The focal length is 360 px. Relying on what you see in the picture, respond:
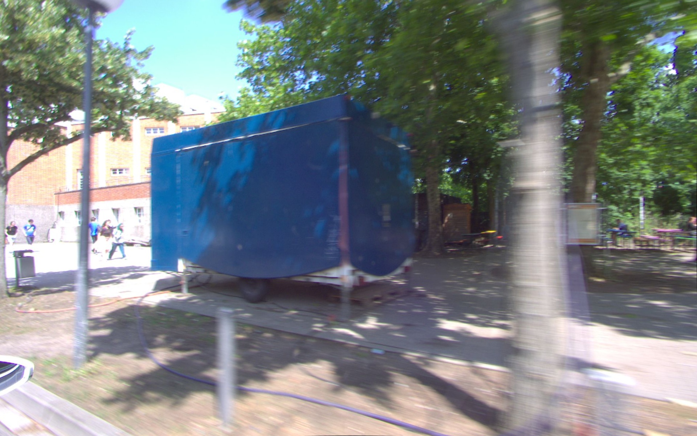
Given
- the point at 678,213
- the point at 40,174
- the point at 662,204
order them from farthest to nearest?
the point at 40,174 > the point at 662,204 > the point at 678,213

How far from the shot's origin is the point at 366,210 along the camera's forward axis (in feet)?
17.2

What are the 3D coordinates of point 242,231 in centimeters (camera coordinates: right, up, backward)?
(-174, -11, -584)

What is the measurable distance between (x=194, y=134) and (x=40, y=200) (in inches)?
1301

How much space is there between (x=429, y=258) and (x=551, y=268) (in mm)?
11782

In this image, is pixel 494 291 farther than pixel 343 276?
Yes

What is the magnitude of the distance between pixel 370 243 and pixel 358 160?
1209 millimetres

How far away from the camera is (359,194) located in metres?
5.09

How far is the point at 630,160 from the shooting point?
1234 centimetres

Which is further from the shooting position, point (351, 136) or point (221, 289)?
point (221, 289)

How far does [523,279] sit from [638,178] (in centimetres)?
1137

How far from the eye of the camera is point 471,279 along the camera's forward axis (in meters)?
8.31

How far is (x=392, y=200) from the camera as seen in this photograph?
6.06 meters

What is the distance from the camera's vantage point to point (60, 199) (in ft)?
100

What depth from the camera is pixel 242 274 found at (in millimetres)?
5839

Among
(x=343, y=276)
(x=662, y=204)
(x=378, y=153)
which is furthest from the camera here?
(x=662, y=204)

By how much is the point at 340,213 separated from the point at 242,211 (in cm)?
190

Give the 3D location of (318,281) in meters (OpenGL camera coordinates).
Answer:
(-0.45, -0.80, -5.21)

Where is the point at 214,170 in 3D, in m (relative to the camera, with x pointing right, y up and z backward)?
(-2.34, 0.91, -6.20)

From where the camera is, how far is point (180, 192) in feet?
22.1

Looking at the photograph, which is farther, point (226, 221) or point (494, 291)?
point (494, 291)

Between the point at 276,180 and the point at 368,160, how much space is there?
1.44 meters

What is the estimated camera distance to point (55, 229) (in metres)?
30.3
